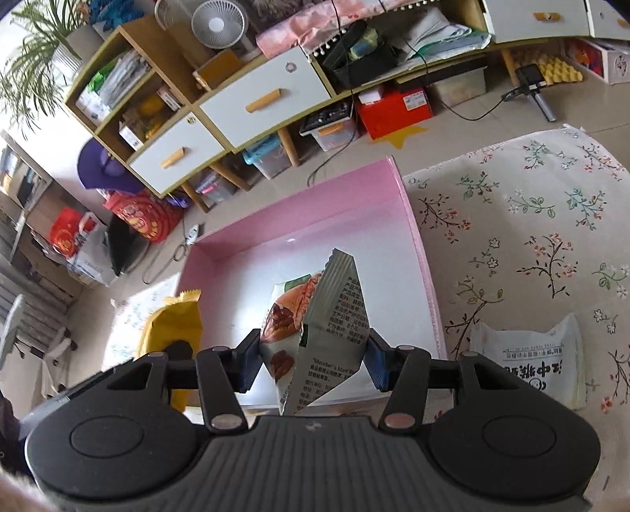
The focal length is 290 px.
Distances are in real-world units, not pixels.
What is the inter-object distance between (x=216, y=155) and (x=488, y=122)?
89.5cm

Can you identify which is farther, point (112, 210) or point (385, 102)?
point (112, 210)

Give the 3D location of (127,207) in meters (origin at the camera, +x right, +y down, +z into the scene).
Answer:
(-0.834, -0.274, 1.116)

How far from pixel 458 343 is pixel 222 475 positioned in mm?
179

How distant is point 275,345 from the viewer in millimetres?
122

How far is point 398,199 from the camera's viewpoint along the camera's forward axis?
10.50 inches

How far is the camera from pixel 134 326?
401 millimetres

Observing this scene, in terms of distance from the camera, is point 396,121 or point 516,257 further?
point 396,121

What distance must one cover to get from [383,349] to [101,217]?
1.779m

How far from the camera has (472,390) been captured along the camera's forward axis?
0.063 metres

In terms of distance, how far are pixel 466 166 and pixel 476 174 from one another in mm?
16

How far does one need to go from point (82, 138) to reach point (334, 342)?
159.8 centimetres

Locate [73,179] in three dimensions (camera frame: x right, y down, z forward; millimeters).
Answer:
(-1365, -509, 1203)

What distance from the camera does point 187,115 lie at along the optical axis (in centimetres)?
78.9

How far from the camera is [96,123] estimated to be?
2.493ft

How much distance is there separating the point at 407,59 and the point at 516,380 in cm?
88.8

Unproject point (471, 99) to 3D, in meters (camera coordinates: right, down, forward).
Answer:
(0.534, -0.563, 0.756)

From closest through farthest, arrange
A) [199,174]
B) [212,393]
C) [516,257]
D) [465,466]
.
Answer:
1. [465,466]
2. [212,393]
3. [516,257]
4. [199,174]

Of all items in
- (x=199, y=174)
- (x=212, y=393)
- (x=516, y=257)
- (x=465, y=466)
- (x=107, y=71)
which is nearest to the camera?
(x=465, y=466)

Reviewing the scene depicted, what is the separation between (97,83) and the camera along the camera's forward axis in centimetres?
61.7

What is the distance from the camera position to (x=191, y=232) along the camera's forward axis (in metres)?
1.125

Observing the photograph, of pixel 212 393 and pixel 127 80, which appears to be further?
pixel 127 80

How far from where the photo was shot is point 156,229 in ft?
4.050
